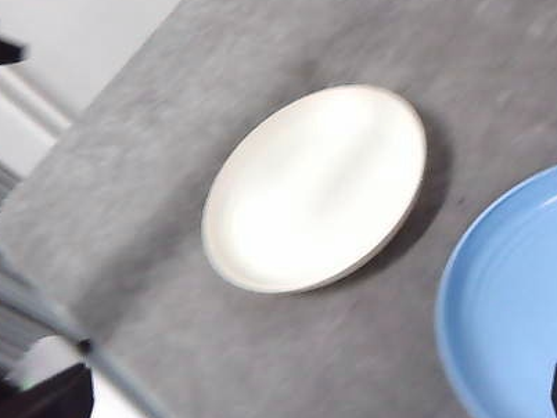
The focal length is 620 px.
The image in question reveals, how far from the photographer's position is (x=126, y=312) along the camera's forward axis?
0.57 meters

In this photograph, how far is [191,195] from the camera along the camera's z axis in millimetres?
616

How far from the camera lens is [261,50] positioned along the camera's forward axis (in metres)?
0.69

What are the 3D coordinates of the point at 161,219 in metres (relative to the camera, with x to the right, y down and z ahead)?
(-0.114, 0.010, 0.619)

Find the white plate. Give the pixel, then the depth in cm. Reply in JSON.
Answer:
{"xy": [315, 186], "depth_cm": 52.5}

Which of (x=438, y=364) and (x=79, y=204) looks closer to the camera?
(x=438, y=364)

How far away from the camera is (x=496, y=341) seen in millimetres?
361

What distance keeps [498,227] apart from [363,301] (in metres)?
0.11

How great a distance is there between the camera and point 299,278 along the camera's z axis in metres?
0.47

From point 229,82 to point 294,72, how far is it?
0.283 ft

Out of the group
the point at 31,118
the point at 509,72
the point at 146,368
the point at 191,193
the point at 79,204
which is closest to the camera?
the point at 509,72

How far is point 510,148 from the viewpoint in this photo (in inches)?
17.41

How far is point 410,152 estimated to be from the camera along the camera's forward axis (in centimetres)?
46.8

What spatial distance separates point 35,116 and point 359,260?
1.15 meters

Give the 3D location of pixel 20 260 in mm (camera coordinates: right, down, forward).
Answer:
(-283, 58, 711)

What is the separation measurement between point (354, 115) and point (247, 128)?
0.443 ft

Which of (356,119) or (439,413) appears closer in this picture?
(439,413)

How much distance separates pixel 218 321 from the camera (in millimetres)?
506
